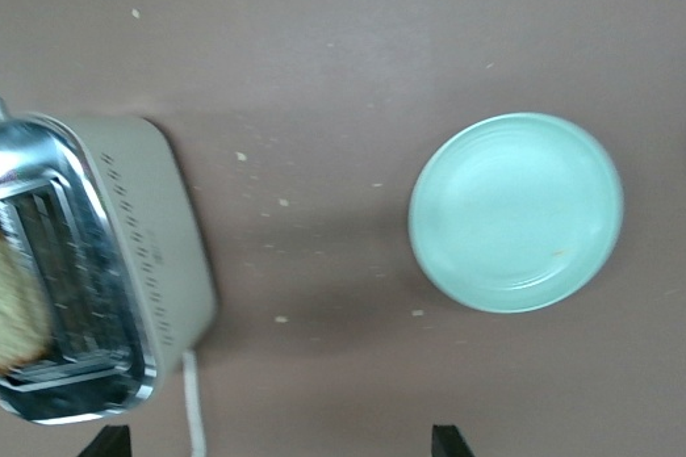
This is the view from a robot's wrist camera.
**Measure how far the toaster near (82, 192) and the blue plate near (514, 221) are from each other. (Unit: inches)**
~15.5 inches

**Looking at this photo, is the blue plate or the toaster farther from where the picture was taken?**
That's the blue plate.

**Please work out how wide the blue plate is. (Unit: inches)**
It measures about 8.0 inches.

